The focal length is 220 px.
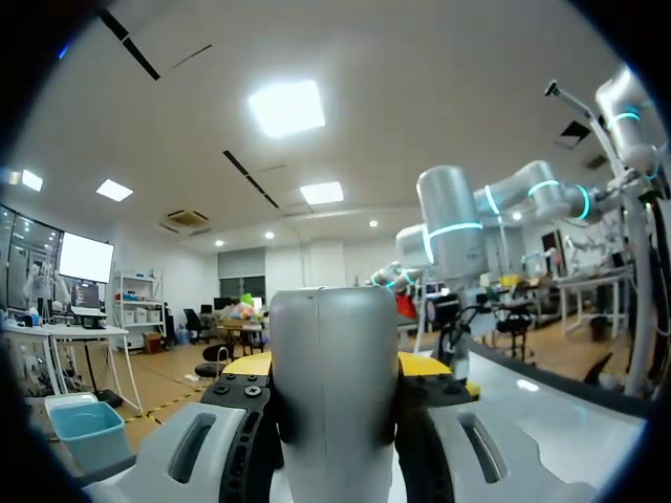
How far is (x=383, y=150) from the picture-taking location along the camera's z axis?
2446 millimetres

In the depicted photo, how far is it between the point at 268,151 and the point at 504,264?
16.290 feet

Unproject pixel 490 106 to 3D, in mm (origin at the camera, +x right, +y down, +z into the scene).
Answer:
(1554, -1593, 1493)

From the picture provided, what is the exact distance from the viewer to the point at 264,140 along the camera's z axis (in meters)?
2.051

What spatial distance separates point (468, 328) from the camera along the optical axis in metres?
0.268

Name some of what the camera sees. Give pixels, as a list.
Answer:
- inspection probe (333,313)

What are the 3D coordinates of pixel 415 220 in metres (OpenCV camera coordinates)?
(1.668, -0.863, 4.700)

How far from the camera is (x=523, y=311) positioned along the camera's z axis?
1.886 m

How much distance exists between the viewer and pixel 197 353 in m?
3.270

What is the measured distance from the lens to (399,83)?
4.697 ft

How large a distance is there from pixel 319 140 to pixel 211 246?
416.6 centimetres

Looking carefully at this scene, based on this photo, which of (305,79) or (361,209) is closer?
(305,79)

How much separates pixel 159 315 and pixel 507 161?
6.929 meters

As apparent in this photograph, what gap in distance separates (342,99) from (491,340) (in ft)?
11.182

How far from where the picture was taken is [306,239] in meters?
5.283

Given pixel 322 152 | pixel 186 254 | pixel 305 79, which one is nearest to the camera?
pixel 305 79

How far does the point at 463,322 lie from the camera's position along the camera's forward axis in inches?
10.87

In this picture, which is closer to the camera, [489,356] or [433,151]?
[489,356]
